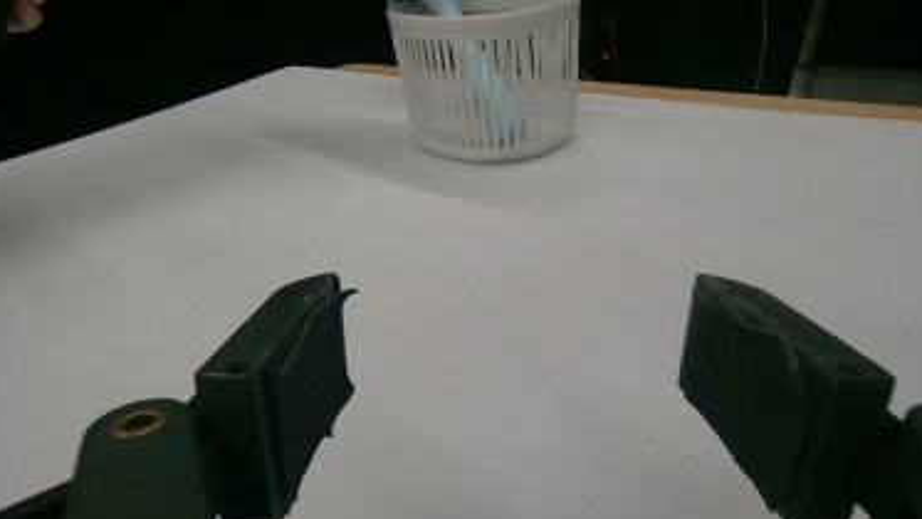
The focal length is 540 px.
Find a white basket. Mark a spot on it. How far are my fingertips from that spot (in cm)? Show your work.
Where the fingertips would meet: at (513, 327), depth ≈ 11.2 cm
White basket: at (488, 63), depth ≈ 32.2 cm
Ahead = object depth - fingertip depth = 32.2 - 11.2 = 21.0 cm
Right of the fingertips ≈ 0.1 cm
Down from the fingertips ≈ -14.7 cm
Straight-line distance = √(ahead² + right² + down²) = √(21.0² + 0.1² + (-14.7)²) = 25.6 cm
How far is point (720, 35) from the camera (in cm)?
144.6
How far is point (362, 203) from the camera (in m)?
0.341
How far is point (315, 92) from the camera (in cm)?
56.9
